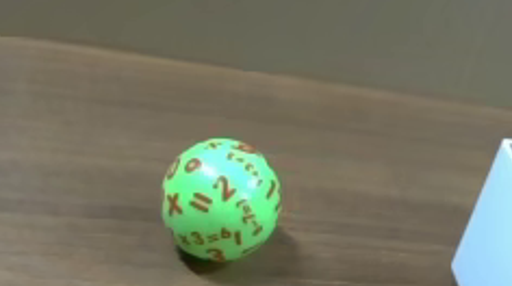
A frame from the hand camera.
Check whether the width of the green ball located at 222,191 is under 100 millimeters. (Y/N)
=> Y
